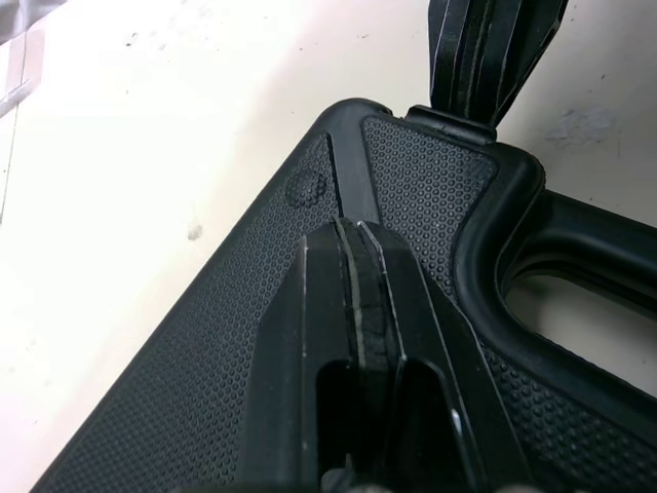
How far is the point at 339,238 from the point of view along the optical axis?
8.1 centimetres

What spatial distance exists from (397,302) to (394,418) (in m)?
0.02

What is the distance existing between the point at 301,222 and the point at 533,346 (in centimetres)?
6.2

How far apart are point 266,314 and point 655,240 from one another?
0.09m

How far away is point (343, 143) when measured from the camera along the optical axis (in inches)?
4.62

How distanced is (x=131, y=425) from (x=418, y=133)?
0.353 ft

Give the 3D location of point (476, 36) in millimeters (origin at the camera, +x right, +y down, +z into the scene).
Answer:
(38, -54, 103)

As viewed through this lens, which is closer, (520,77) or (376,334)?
(376,334)

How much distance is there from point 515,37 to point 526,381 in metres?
0.08

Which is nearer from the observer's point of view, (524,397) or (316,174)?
(524,397)

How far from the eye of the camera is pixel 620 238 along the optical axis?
9.4cm

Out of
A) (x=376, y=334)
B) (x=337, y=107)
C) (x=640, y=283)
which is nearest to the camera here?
(x=376, y=334)

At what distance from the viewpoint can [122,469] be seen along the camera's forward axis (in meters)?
0.10

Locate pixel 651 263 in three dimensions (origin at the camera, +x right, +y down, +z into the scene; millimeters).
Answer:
(73, 4, 89)

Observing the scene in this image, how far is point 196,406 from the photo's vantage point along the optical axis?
98 millimetres

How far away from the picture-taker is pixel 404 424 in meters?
0.06

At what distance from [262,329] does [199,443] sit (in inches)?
1.99

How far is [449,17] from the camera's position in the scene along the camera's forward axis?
10.5 centimetres

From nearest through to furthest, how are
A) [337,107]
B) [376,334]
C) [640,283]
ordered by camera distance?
[376,334], [640,283], [337,107]

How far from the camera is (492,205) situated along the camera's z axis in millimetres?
93

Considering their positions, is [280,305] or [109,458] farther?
[109,458]

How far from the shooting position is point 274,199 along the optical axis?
0.12 metres

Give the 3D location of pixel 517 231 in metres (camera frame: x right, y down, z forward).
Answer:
(0.045, -0.003, 0.096)
